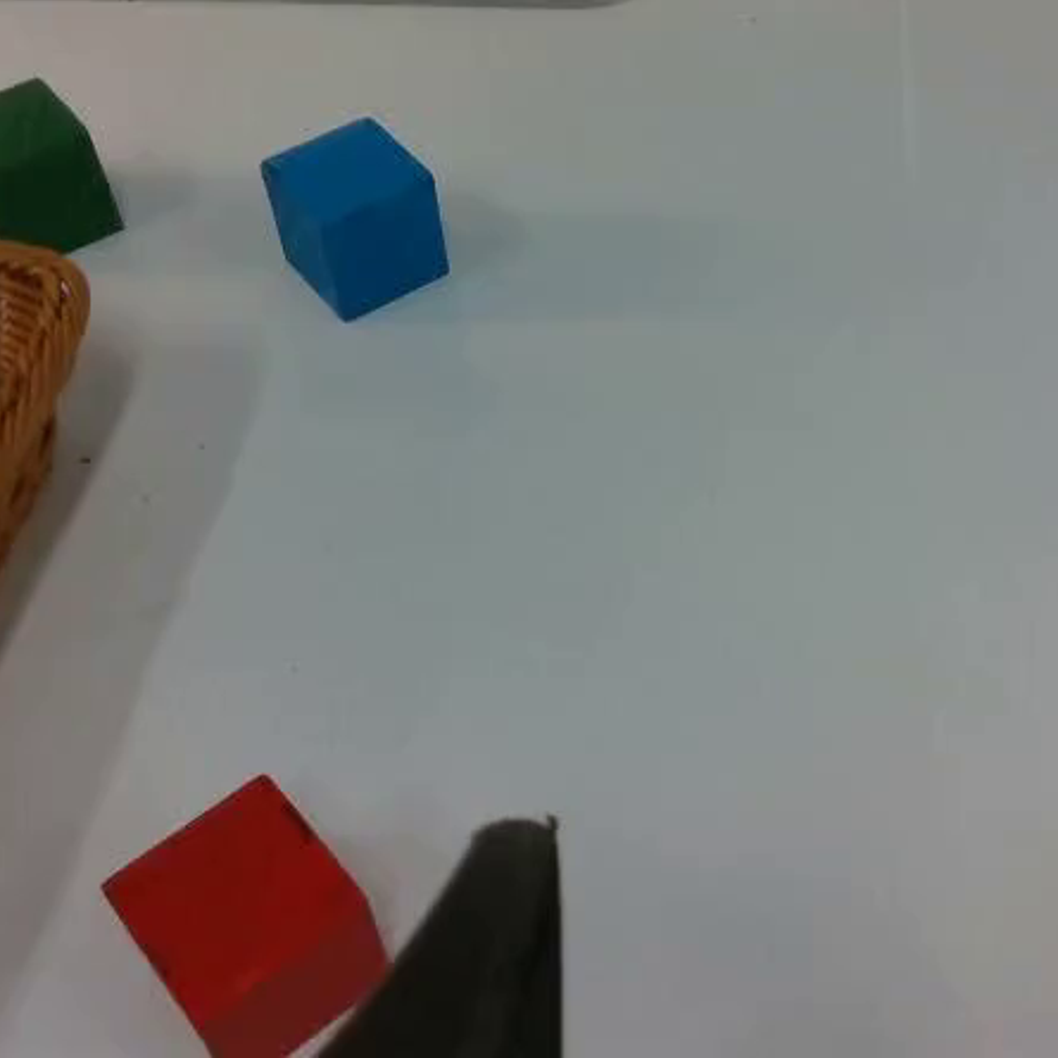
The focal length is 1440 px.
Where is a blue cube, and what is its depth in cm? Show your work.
Position in the image: (350, 196)
Endpoints: (324, 136), (394, 297)
Size in pixels = √((394 − 324)² + (297 − 136)²) = 176 px
Actual size ≈ 6.6 cm
Distance = focal length × actual size / size in pixels = 1440 × 6.6 / 176 = 54.0 cm
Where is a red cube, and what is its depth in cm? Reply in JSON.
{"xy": [250, 921], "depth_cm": 36.1}
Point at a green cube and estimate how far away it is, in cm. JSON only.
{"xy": [17, 153], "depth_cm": 56.8}
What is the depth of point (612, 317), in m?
0.573
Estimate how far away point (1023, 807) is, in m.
0.431
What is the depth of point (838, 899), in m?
0.414
